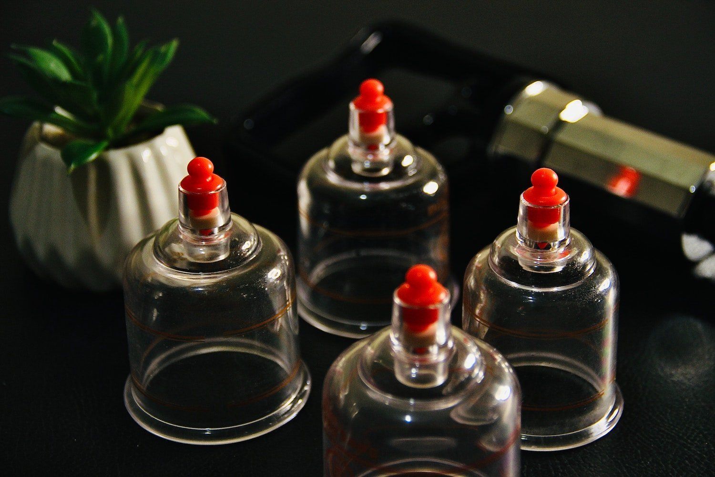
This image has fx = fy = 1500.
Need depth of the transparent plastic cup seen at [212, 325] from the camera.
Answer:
It's roughly 42.8 cm from the lens.
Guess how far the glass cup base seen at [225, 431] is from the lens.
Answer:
I'd estimate 42.7 cm.
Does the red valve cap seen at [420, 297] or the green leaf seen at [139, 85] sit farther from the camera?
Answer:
The green leaf is the more distant one.
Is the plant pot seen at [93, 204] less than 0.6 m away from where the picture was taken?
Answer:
yes
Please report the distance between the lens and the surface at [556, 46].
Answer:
The surface at [556, 46] sits about 61.2 cm away.
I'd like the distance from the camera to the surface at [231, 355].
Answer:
Estimated at 43.9 cm.
